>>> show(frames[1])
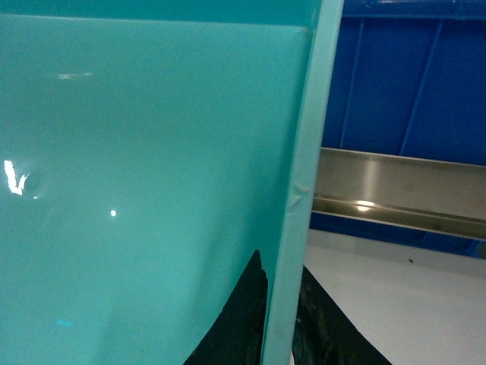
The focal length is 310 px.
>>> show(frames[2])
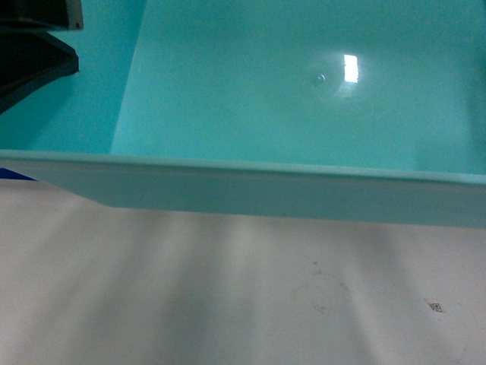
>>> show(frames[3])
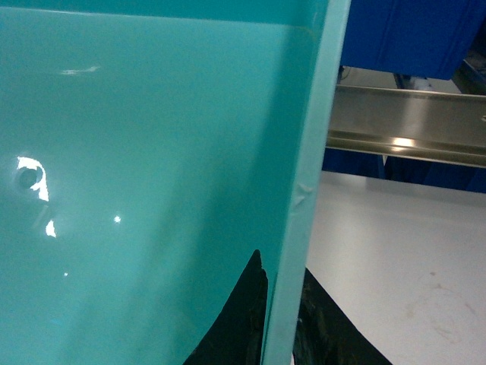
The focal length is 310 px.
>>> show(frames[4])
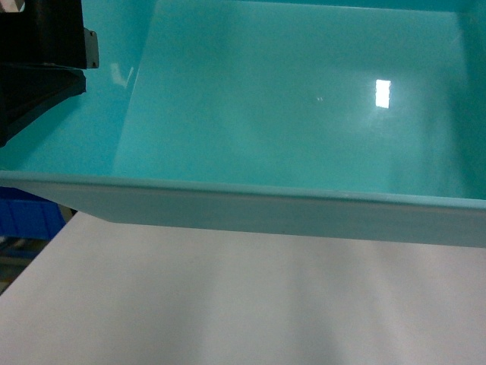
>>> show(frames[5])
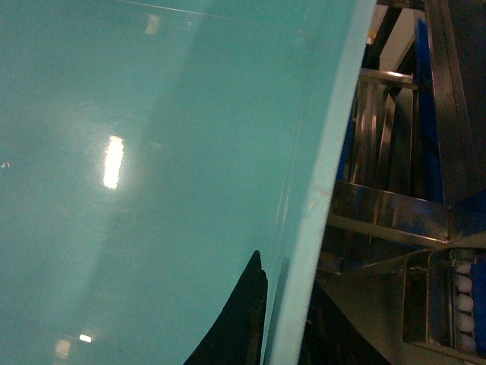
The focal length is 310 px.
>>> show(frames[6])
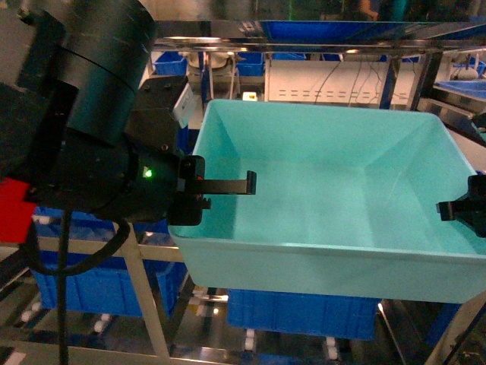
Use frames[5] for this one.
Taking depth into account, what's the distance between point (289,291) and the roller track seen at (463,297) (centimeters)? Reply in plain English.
They're about 70.0 cm apart.
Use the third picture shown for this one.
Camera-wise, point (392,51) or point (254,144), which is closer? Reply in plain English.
Point (254,144) is in front.
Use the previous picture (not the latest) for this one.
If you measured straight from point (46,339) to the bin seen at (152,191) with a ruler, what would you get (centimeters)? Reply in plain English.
roughly 8.5 cm
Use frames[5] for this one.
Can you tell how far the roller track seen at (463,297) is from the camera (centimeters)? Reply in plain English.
Around 59.9 cm.
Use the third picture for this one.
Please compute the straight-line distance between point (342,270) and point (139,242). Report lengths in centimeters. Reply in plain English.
Looks like 32.3 cm.
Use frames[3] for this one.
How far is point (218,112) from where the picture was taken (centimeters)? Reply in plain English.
Looks like 15.7 cm.
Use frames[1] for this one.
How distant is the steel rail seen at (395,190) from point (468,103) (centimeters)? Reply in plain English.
Best guess: 11.2 cm.
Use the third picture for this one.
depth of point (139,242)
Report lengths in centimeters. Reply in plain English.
It's about 15.2 cm away.
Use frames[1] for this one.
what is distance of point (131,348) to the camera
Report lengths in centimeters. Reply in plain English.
That's 14.4 cm.
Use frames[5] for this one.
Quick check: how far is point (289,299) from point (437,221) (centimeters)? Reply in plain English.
The distance is about 25.8 cm.
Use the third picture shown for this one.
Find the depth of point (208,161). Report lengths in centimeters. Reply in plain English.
I'd estimate 15.5 cm.
